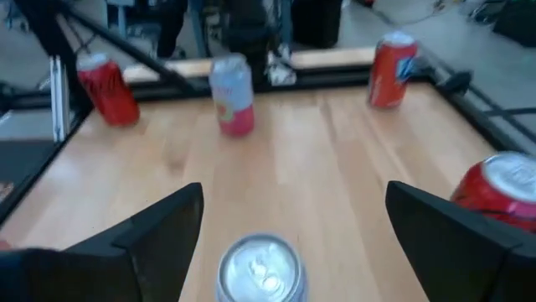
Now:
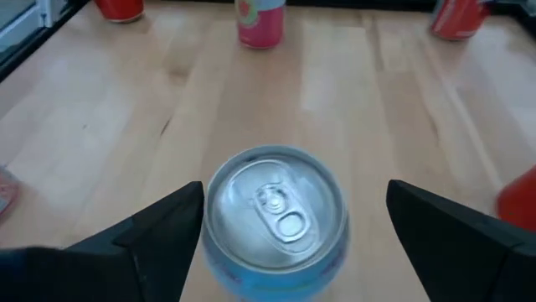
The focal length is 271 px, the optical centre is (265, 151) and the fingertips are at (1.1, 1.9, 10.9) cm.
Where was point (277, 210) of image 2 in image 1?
[262, 275]
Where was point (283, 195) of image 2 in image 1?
[264, 265]
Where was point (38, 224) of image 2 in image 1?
out of view
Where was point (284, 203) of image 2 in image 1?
[265, 270]
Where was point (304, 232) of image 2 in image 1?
[278, 287]
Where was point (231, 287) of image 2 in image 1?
out of view
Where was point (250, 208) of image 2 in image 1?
[245, 275]
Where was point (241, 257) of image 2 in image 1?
out of view
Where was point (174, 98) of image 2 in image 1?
[174, 185]
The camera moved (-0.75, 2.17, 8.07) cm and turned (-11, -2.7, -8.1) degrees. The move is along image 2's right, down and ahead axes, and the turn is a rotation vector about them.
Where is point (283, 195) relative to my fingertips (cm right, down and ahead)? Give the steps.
In image 1: (264, 265)
Lens distortion: small
Corrected for the turn = (264, 265) rotated by (11, 2.7, 8.1) degrees = (265, 208)
Shift in x = 265 - 283 = -18 px
Pixels from centre = 265 - 265 = 0 px
Depth = (focal length · move right - pixels from centre · move ahead) / shift = (271 · (-0.75) - 0 · 8.07) / (-18) = (-203.25 - 0) / (-18) = -203.25 / (-18) = 11.3 cm
Right of the camera = (x - centre x) · depth / focal length = (283 - 265) · 11.3 / 271 = 0.8 cm
Down from the camera = (y - centre y) · depth / focal length = (195 - 151) · 11.3 / 271 = 1.8 cm
Offset = (right, down, depth) - fingertips = (0.8, 1.8, 11.3) - (1.1, 1.9, 10.9) = (-0.3, -0.1, 0.4) cm
Would closing now pinch that exact spot? yes
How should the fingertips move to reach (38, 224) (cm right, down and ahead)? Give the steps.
In image 1: out of view, so can't triangulate
Depth ≈ 22.2 cm
Right of the camera ≈ -18.9 cm
Down from the camera ≈ 6.1 cm
Offset = (right, down, depth) - fingertips = (-18.9, 6.1, 22.2) - (1.1, 1.9, 10.9) = (-20.0, 4.2, 11.3) cm
Would closing now pinch that exact spot? no
